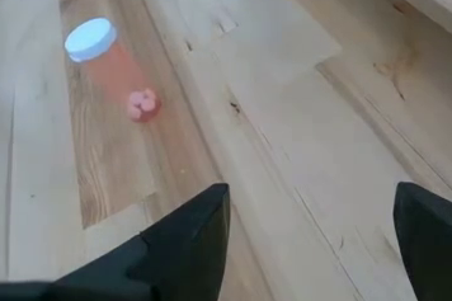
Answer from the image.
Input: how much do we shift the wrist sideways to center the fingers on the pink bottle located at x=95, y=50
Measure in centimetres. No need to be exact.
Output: 11 centimetres left
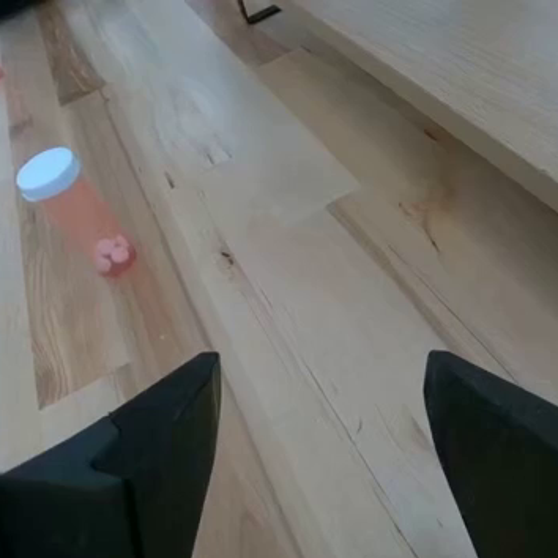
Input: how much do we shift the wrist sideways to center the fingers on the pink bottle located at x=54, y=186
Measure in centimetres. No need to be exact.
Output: 11 centimetres left
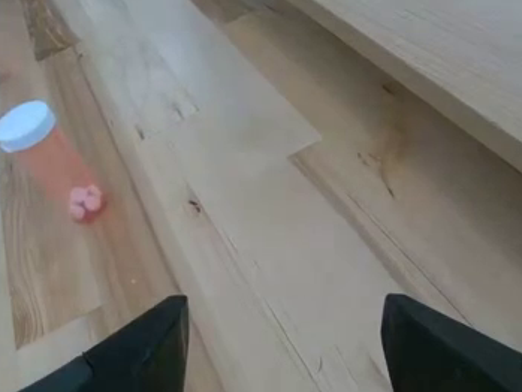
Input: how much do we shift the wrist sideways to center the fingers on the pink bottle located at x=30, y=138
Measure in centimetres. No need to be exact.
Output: 11 centimetres left
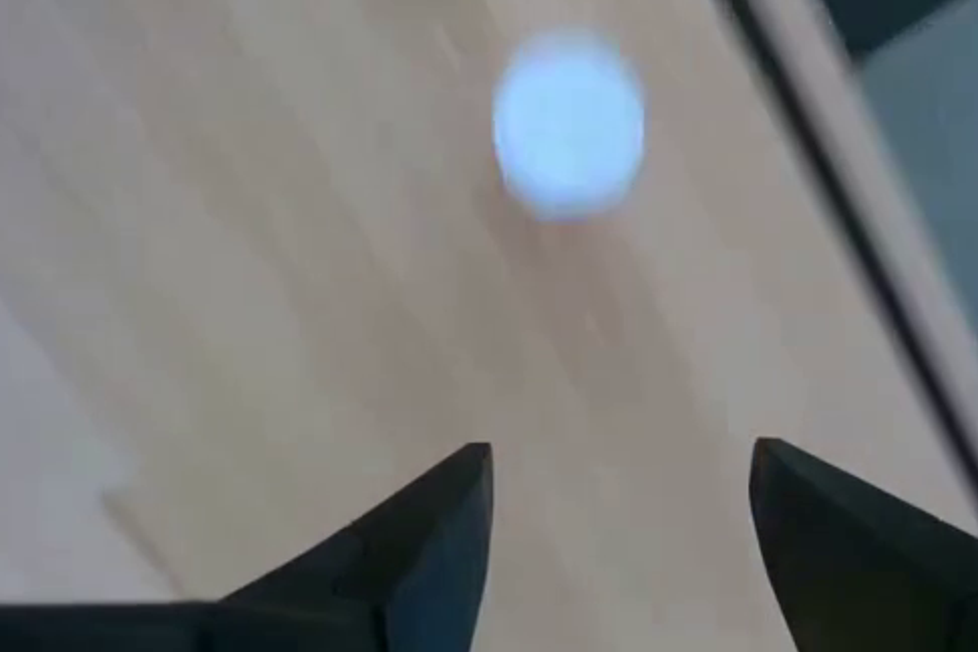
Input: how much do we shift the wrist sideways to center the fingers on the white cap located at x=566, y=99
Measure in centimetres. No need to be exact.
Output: 1 centimetre left
